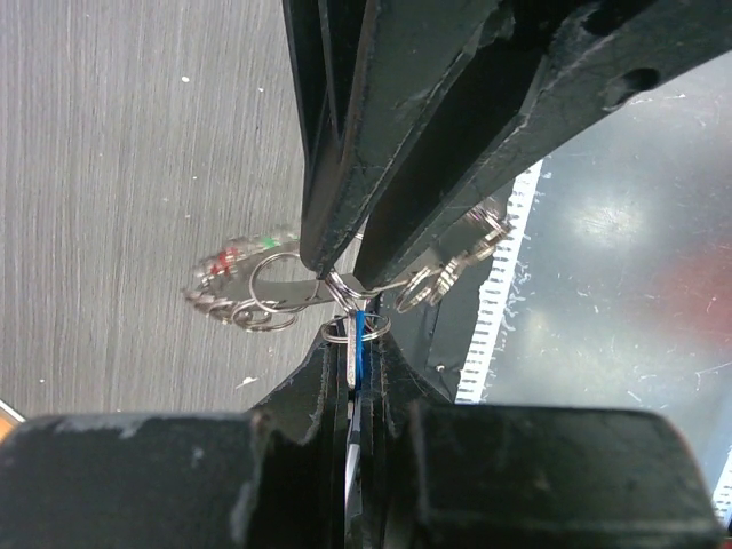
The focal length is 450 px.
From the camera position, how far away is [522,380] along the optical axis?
48.0 centimetres

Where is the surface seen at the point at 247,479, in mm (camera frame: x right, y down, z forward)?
(-8, 14, 30)

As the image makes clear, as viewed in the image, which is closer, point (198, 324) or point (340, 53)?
point (340, 53)

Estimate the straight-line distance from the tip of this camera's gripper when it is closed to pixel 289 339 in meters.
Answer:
0.30

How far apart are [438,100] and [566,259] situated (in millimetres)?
420

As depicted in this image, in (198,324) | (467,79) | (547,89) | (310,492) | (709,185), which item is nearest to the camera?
(310,492)

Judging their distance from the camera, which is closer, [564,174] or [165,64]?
[165,64]

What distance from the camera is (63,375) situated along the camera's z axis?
1.371 ft

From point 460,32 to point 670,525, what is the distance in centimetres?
6.5

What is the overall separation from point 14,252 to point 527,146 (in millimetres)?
452

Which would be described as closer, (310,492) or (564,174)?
(310,492)

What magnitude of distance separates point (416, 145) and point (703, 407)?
0.59m

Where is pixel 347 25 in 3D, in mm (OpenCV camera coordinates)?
(-4, -51, 90)

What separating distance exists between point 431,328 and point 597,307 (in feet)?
0.59

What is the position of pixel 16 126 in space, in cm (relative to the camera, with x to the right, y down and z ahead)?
(-28.8, -12.4, 36.5)

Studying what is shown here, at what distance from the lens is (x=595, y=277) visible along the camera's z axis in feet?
1.52

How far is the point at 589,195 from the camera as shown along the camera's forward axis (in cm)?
44.1

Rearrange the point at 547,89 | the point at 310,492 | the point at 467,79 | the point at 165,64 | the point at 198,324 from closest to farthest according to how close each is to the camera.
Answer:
the point at 310,492 < the point at 547,89 < the point at 467,79 < the point at 165,64 < the point at 198,324

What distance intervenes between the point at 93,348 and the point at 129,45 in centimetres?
26.8

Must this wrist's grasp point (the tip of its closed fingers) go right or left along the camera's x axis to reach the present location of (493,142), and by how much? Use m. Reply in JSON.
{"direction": "right", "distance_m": 0.028}

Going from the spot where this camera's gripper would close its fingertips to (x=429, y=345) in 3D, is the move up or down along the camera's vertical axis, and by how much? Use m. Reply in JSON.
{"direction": "down", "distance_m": 0.052}

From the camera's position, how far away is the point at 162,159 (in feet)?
1.26

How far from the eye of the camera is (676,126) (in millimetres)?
435

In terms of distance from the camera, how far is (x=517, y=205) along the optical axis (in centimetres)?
43.4

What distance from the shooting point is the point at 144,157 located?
38.3 cm

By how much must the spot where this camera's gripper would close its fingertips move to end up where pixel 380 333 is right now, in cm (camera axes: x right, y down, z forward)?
(0.7, -0.2, -2.3)

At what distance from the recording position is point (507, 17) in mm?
88
